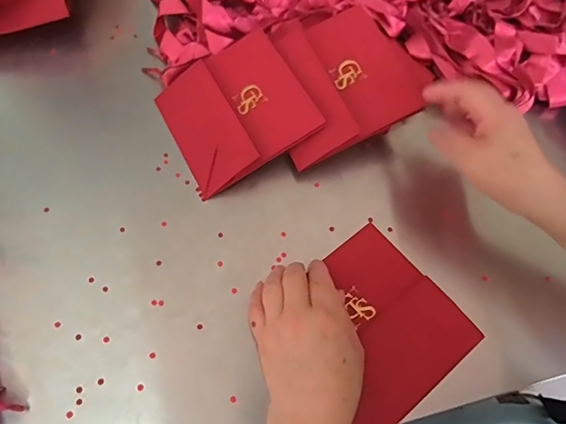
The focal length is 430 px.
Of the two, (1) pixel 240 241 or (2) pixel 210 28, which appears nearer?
(1) pixel 240 241

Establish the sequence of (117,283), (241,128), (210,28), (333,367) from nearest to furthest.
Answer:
1. (333,367)
2. (117,283)
3. (241,128)
4. (210,28)

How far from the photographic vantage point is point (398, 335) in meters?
0.38

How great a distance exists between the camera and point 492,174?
1.175 ft

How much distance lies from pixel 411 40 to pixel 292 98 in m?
0.16

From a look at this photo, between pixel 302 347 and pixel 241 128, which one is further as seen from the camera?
pixel 241 128

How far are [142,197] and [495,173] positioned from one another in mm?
320

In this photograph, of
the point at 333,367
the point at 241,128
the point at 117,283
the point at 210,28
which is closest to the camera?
the point at 333,367

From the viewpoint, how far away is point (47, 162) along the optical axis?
1.426 feet

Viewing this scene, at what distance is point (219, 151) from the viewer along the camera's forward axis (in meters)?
0.43

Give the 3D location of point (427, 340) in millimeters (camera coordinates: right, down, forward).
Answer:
(125, 112, 381)

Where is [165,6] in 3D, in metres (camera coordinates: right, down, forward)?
(-0.137, -0.237, 0.498)

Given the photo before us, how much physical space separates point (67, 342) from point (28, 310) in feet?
0.16

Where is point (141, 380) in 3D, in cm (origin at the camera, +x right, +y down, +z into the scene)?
(-11.8, 14.1, 35.1)

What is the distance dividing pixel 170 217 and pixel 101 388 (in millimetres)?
163

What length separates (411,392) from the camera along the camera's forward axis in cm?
36.5

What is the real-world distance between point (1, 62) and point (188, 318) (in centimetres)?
37.1

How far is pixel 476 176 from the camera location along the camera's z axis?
1.195 feet

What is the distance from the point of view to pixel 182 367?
0.36 meters

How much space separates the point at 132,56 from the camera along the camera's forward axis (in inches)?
19.90

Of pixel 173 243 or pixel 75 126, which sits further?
pixel 75 126

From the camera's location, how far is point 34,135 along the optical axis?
0.45 m

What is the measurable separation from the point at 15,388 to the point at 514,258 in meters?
0.49
